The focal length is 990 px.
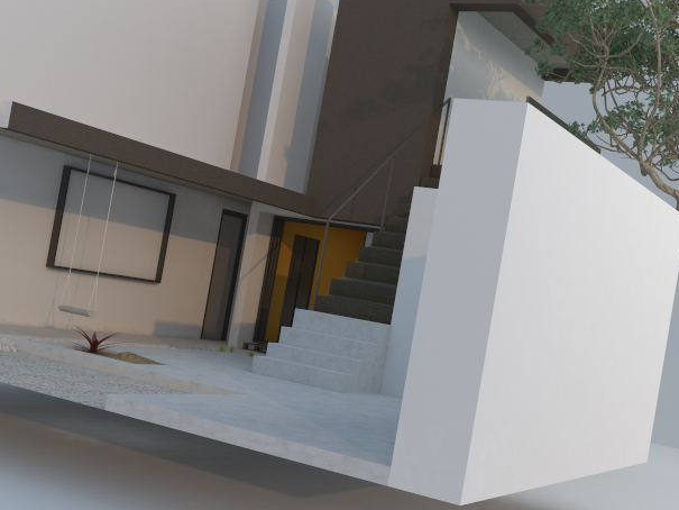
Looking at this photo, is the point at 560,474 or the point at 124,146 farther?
the point at 124,146

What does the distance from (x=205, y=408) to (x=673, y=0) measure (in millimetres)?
6942

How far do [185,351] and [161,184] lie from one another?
126 inches

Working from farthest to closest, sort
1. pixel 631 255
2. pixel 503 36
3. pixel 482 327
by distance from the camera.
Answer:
pixel 503 36, pixel 631 255, pixel 482 327

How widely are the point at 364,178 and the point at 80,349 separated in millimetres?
4817

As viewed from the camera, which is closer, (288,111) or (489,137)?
(489,137)

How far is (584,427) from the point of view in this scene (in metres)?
7.37

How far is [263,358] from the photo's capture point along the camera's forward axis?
10.5 meters

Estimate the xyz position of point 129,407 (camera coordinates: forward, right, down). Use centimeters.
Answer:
(702, -145, 106)

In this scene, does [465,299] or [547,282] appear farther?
[547,282]

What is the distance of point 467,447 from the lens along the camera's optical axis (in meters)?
5.63

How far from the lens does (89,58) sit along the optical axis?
1290cm

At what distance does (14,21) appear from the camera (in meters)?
11.9

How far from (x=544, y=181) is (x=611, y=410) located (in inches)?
106

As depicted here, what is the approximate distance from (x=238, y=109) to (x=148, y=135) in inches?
75.9

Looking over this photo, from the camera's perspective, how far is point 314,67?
1551 centimetres

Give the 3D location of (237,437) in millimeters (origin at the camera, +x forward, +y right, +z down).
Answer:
(6500, -660, 1188)

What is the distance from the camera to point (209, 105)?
14854 millimetres

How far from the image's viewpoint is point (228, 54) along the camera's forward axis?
1507 centimetres

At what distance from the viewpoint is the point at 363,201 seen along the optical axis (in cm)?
1351

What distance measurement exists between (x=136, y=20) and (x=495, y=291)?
362 inches

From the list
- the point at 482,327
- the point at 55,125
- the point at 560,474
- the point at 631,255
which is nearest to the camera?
the point at 482,327

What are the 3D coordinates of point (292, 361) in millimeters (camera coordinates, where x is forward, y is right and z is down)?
(10546, -493, 1124)
